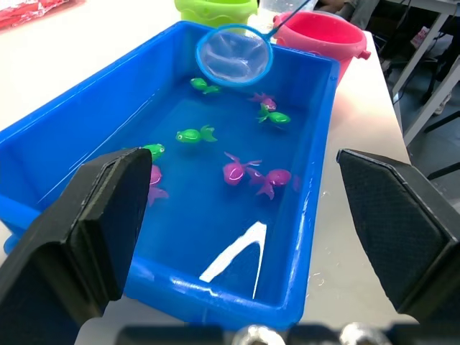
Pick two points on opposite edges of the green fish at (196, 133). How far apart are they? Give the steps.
Real span: about 3.7 cm
Edges: (176, 135), (212, 133)
Span in pixels = sqrt((212 - 176)^2 + (135 - 133)^2) = 36 px
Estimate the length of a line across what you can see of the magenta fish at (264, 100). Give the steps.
Real span: about 3.0 cm
Edges: (254, 95), (276, 107)
Span in pixels = sqrt((276 - 254)^2 + (107 - 95)^2) = 25 px
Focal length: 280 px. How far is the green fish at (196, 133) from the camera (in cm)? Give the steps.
Distance = focal length * real span / span in pixels = 280 * 3.7 / 36 = 28.8 cm
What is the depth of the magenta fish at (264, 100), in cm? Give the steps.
Distance = focal length * real span / span in pixels = 280 * 3.0 / 25 = 33.6 cm
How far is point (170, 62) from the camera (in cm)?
30.8
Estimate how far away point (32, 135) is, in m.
0.182
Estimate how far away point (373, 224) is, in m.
0.077
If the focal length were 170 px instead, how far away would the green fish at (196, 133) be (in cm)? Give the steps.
Distance = focal length * real span / span in pixels = 170 * 3.7 / 36 = 17.5 cm
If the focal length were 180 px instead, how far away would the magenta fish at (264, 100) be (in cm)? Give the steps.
Distance = focal length * real span / span in pixels = 180 * 3.0 / 25 = 21.6 cm
